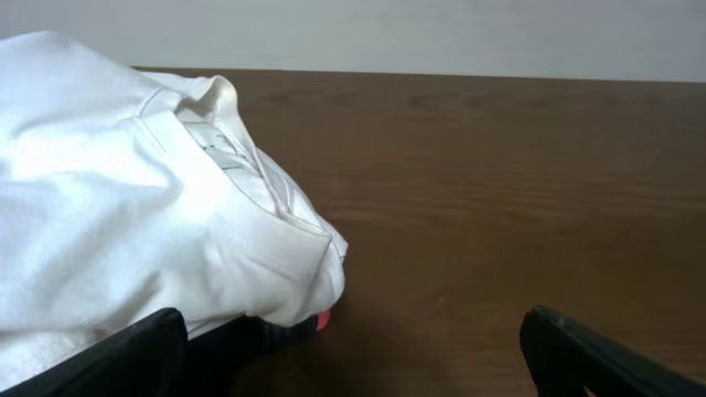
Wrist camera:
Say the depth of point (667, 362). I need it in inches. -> Approximately 9.9 in.
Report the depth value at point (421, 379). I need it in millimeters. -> Approximately 229 mm.
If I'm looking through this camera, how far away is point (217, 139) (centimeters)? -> Approximately 22.1 cm.
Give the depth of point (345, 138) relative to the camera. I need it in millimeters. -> Approximately 436 mm.
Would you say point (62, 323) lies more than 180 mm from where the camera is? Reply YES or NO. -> NO.
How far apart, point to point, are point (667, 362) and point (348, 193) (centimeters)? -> Approximately 28.0 cm.
